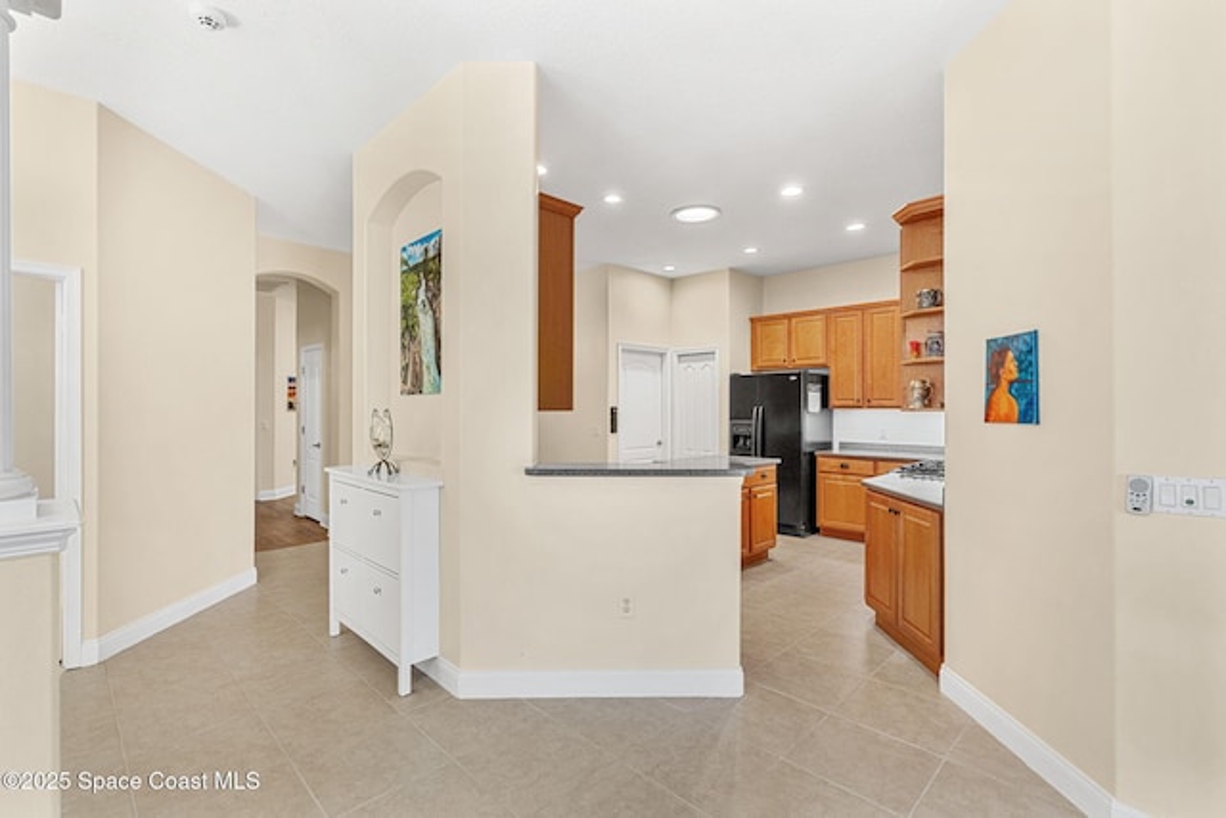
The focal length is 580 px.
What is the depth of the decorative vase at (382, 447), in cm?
321.7
